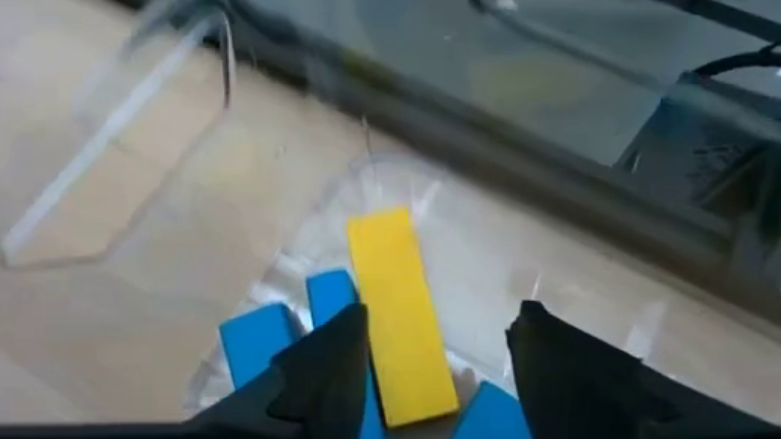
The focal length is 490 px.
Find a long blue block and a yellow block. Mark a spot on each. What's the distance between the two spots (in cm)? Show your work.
Long blue block: at (330, 287), depth ≈ 16.5 cm
Yellow block: at (417, 393), depth ≈ 15.8 cm
Difference across the image ≈ 4.4 cm
Depth difference = 16.5 − 15.8 = 0.7 cm
Total distance = √(difference across the image² + depth difference²) = √(4.4² + 0.7²) = 4.5 cm
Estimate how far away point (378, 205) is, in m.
0.204
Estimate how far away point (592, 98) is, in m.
0.199
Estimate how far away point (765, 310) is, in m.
0.177
